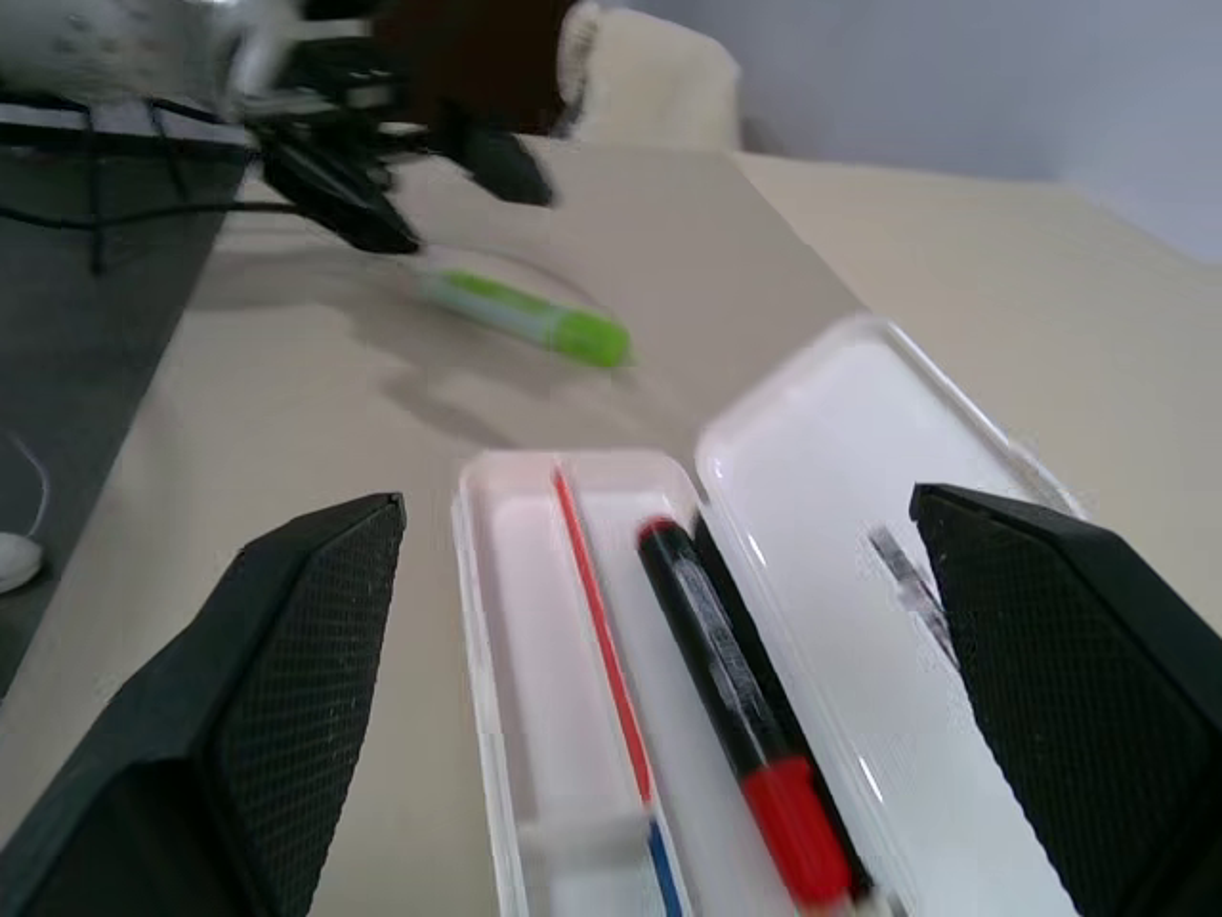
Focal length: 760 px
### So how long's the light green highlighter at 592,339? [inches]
My estimate is 4.6 inches.

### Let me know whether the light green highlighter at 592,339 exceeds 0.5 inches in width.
yes

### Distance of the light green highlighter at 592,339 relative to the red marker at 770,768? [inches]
Approximately 8.9 inches.

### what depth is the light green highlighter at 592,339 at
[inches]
Maybe 14.7 inches.

